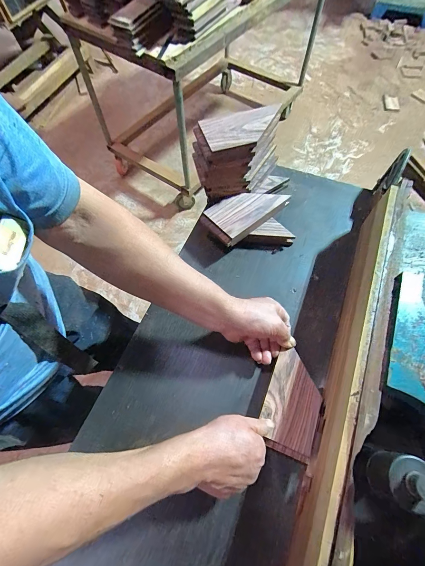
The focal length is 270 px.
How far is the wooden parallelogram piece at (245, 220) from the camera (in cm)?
50.3
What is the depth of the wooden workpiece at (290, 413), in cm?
38.7
